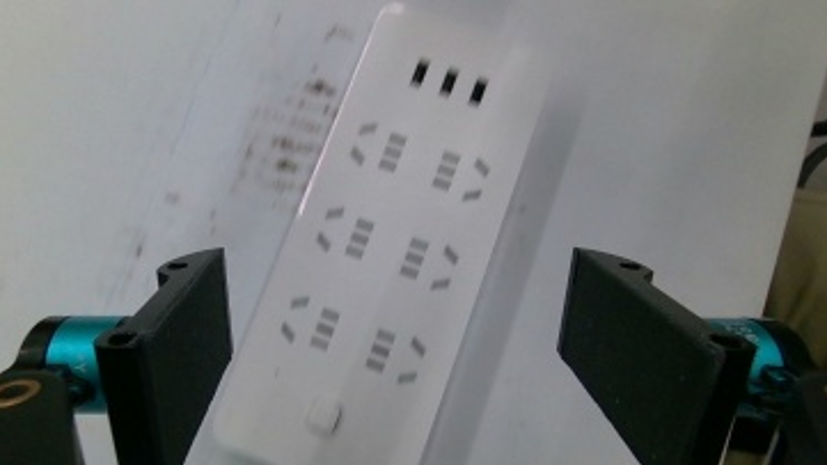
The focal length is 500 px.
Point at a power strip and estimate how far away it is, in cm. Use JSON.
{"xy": [372, 264], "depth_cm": 21.6}
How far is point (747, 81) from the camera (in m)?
0.252
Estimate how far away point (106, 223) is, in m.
0.254
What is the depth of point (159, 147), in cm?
25.9
